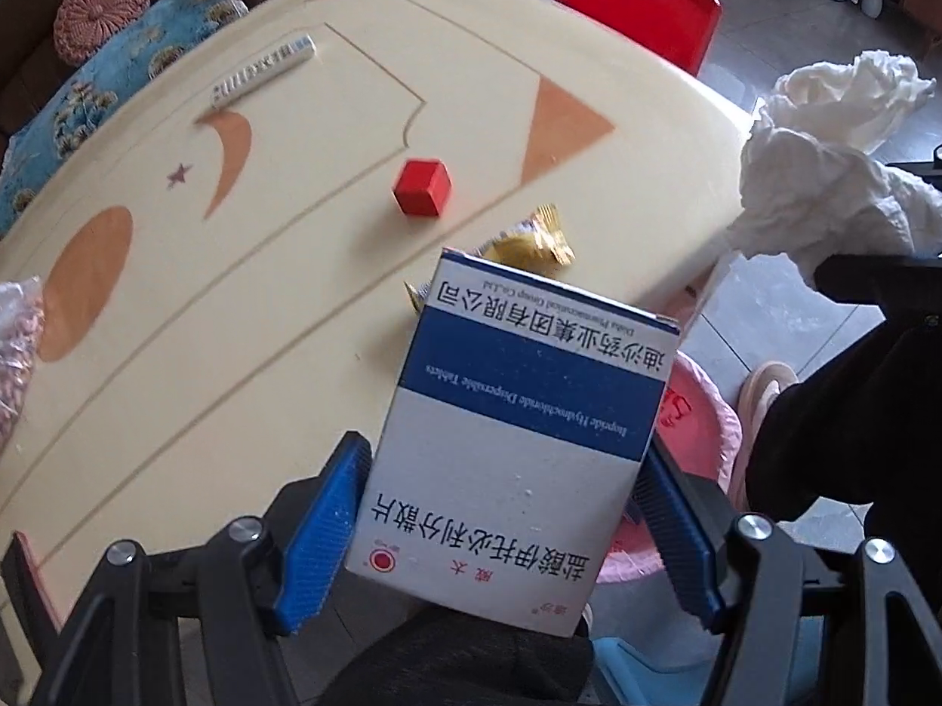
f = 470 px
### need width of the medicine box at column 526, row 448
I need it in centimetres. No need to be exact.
It's about 6cm across.

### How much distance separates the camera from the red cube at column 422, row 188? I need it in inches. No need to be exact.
12in from the camera.

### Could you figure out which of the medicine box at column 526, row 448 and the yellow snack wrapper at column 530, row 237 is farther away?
Farther: the yellow snack wrapper

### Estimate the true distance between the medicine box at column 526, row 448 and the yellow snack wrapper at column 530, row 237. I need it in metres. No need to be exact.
Just about 0.19m.

